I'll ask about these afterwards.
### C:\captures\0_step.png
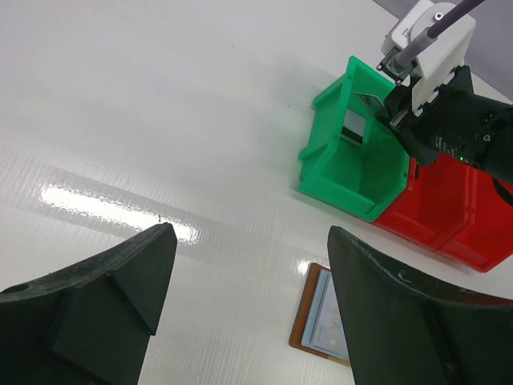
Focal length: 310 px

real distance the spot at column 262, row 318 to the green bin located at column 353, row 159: 25.9 cm
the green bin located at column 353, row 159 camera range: 46.9 cm
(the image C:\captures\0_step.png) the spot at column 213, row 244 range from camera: 36.0 cm
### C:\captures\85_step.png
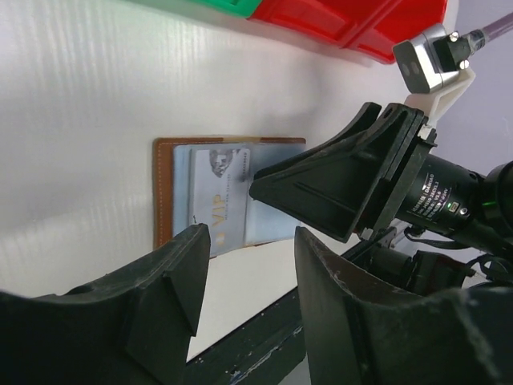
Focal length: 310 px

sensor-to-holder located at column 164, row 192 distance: 22.1 cm
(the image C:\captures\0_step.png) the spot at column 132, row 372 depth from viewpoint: 10.3 cm
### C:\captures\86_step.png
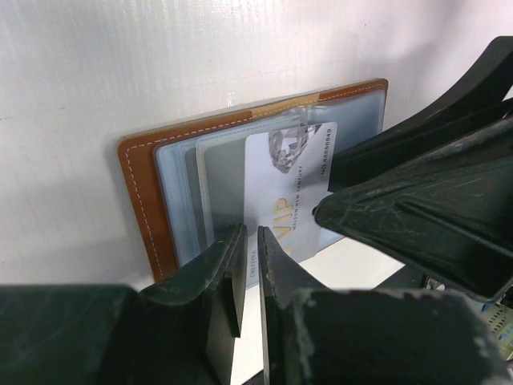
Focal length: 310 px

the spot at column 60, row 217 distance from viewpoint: 11.3 cm
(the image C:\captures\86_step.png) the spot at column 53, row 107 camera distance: 9.9 cm
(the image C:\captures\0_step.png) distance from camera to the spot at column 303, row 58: 48.4 cm
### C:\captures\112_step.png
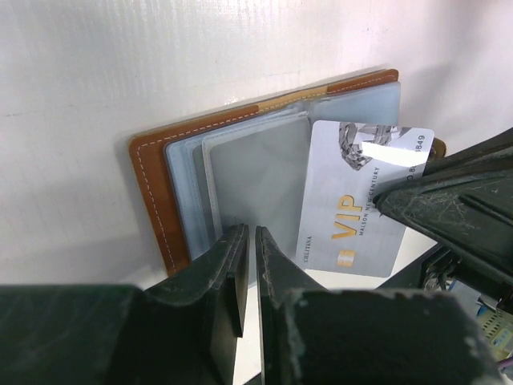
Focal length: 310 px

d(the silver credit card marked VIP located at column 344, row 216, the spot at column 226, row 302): 9.5 cm
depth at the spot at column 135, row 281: 14.1 cm
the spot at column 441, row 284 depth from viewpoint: 41.5 cm
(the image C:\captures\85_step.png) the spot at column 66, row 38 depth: 16.2 cm
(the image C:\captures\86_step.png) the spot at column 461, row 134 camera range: 16.1 cm
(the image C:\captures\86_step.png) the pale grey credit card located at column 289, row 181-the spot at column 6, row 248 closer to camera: The spot at column 6, row 248
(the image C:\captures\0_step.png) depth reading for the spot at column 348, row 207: 40.2 cm
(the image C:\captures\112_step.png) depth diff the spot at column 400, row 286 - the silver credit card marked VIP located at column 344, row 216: 18.9 cm
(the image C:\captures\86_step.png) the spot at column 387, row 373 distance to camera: 2.8 cm
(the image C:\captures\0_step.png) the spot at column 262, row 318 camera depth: 36.2 cm
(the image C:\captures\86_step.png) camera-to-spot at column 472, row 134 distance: 12.8 cm
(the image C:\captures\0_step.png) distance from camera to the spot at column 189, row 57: 40.8 cm
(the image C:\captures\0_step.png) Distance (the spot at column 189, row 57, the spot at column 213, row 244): 24.0 cm
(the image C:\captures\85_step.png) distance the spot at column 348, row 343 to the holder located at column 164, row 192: 18.8 cm
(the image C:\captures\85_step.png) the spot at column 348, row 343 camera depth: 5.5 cm
